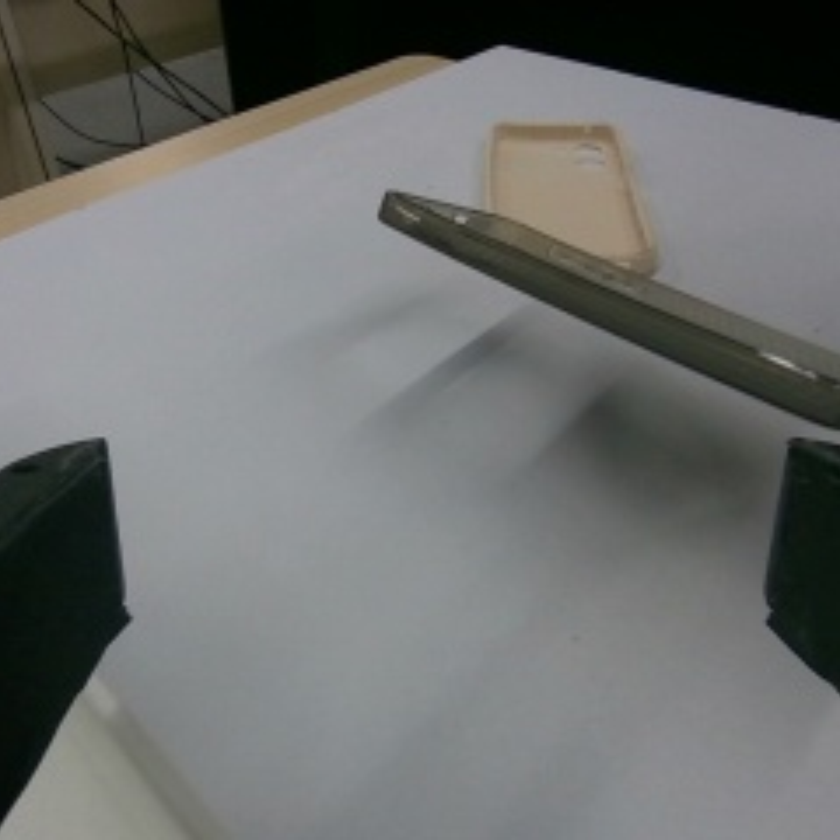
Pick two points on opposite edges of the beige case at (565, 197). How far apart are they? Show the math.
Physical size ≈ 8.2 cm
Edge pixels: (488, 197), (638, 197)
Size in pixels = 638 - 488 = 150 px
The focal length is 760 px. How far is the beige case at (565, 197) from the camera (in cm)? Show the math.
Distance from the camera = focal length · physical size / size in pixels = 760 · 8.2 / 150 = 41.5 cm
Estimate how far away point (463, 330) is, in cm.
33.2
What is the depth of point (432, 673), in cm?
20.8
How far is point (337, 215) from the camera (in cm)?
41.8
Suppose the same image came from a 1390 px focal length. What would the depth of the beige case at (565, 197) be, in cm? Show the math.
Distance from the camera = focal length · physical size / size in pixels = 1390 · 8.2 / 150 = 76.0 cm
